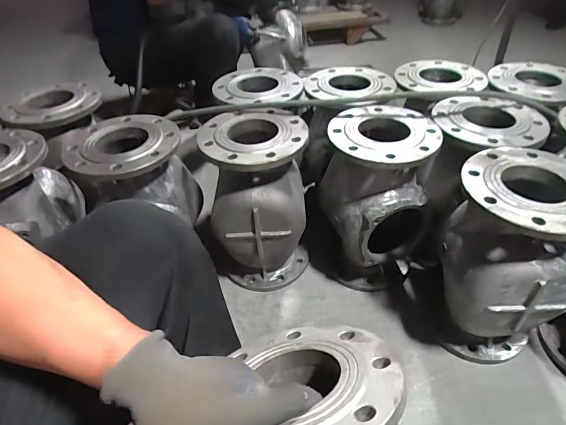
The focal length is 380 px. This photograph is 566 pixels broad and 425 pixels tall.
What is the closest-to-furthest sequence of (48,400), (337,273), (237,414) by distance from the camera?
1. (237,414)
2. (48,400)
3. (337,273)

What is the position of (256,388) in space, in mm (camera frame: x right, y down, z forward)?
(-21, 145, 316)

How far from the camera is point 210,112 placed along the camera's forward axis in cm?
82.7

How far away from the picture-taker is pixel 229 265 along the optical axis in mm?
957

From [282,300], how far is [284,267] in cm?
8.8

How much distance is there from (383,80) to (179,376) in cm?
79.5

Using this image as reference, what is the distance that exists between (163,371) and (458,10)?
2.565 meters

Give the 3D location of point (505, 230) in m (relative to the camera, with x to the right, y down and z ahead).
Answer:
(0.369, 0.030, 0.625)

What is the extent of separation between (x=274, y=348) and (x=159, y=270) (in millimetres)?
162

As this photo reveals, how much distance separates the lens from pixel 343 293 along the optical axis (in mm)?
894

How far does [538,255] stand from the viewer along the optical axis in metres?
0.580

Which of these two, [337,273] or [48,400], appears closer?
[48,400]

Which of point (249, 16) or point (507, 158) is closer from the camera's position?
point (507, 158)

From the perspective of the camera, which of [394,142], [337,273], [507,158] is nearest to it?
[507,158]

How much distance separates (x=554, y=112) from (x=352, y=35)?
1595 mm

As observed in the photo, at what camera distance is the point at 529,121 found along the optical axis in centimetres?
72.6

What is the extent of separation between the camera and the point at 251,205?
2.430 ft

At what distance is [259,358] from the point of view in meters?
0.435

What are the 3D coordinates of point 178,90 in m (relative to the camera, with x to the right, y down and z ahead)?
(-0.393, -0.461, 1.460)

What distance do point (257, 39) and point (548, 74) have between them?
0.905 m

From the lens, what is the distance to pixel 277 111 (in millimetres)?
825

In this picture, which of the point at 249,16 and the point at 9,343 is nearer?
the point at 9,343

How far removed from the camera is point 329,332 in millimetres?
449
